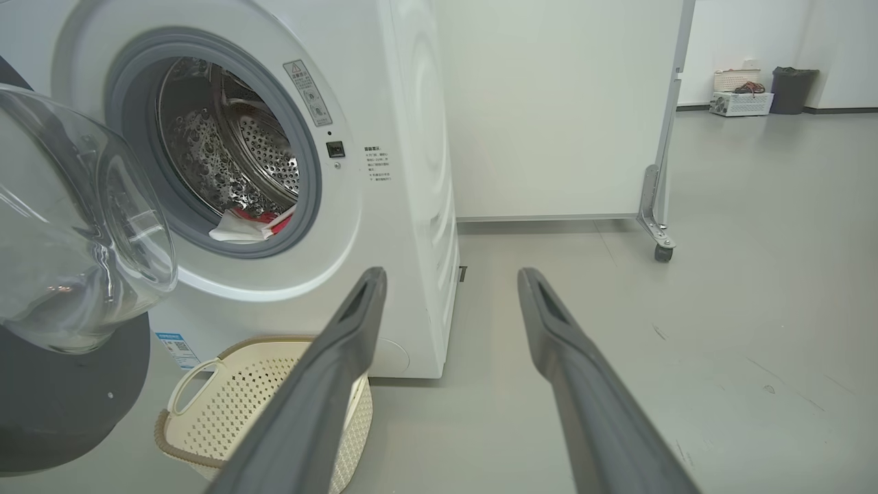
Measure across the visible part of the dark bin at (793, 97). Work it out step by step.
Real size ~ 27.5 cm
Edge pixels: (792, 114), (795, 69)
Size in pixels = sqrt((795 - 792)**2 + (114 - 69)**2) = 45 px
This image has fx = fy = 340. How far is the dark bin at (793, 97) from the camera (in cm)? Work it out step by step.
Depth = focal length * real size / size in pixels = 340 * 27.5 / 45 = 207.8 cm
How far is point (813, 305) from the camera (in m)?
0.763
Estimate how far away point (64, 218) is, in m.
0.309
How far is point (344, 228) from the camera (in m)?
0.522
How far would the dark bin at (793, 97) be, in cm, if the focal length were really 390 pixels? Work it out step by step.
Depth = focal length * real size / size in pixels = 390 * 27.5 / 45 = 238.3 cm
